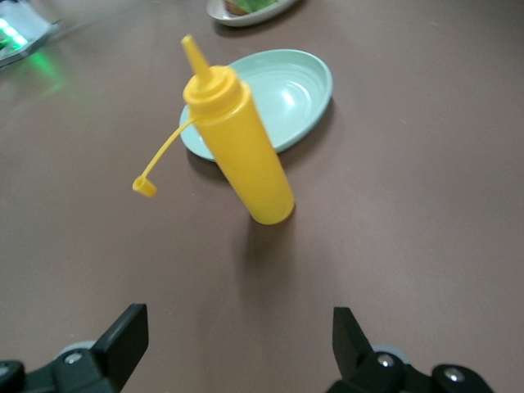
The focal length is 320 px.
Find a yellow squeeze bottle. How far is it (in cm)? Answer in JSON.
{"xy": [219, 98], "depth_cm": 19.6}
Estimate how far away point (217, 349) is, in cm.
25.5
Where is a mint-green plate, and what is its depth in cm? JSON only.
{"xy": [290, 81], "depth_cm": 41.6}
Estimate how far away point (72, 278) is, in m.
0.353
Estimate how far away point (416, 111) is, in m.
0.331
